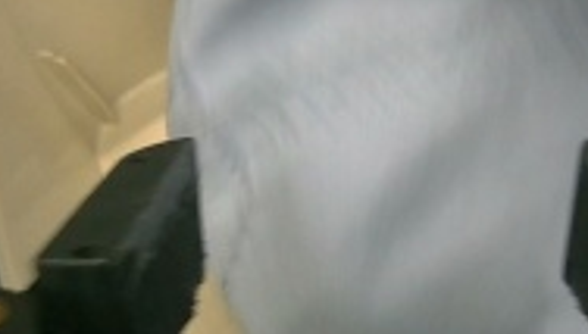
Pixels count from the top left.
How far into the scene is the surface at x=420, y=126, counting from the camera?
A: 14.2 centimetres B: 8.6 centimetres C: 5.2 centimetres
A
Say the depth of the surface at x=498, y=117.
A: 24.8 centimetres B: 8.3 centimetres C: 4.8 centimetres D: 14.3 centimetres
D
Could you estimate how far the cloth at x=461, y=154 is from the camera?
A: 6.7 centimetres B: 14.1 centimetres C: 1.5 centimetres D: 3.2 centimetres
B
How far from the camera would you say the surface at x=364, y=245 is?
A: 21.0 centimetres B: 8.5 centimetres C: 13.4 centimetres D: 5.4 centimetres
C
Tell me how far into the scene the surface at x=164, y=323 sits, measured from the camera.
A: 4.1 centimetres B: 8.0 centimetres C: 15.6 centimetres D: 30.3 centimetres
B
Calculate the distance from the cloth at x=461, y=154 to the surface at x=45, y=145.
A: 21.1 centimetres B: 13.4 centimetres
B
Estimate depth: the surface at x=314, y=29.
A: 27.7 centimetres B: 15.1 centimetres
B
